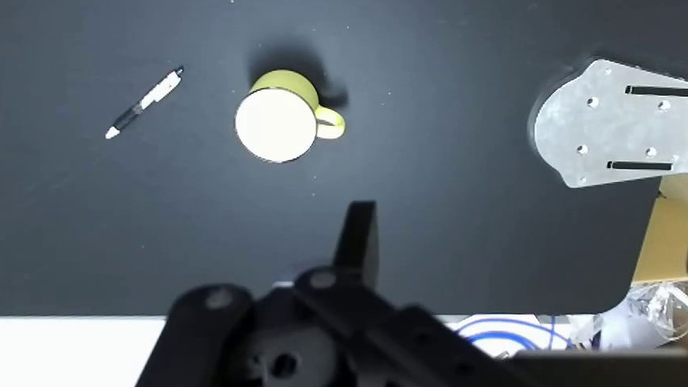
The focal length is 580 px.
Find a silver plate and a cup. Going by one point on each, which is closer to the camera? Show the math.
Silver plate: pixel (619, 127), depth ~ 79.9 cm
Cup: pixel (283, 115), depth ~ 67.4 cm
Comparison: 67.4 < 79.9
Closer: cup
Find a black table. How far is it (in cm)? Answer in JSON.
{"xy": [432, 0], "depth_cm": 71.9}
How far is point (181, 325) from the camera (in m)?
0.101
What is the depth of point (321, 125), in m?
0.732
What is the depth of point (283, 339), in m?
0.111
